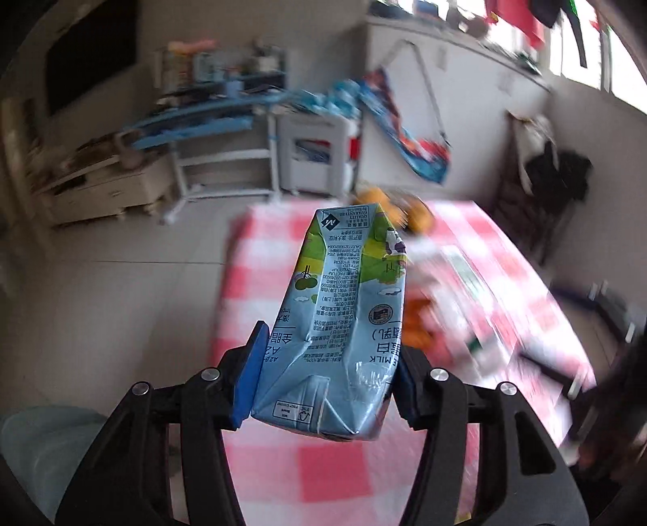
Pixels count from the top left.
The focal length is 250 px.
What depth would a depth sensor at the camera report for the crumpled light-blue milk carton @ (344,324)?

10.1 centimetres

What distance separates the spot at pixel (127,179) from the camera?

101.5 centimetres

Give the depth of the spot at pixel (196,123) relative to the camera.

80.2 centimetres

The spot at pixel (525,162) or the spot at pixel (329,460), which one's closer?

the spot at pixel (329,460)

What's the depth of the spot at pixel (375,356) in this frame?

8.9 centimetres

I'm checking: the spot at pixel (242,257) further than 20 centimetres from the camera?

yes

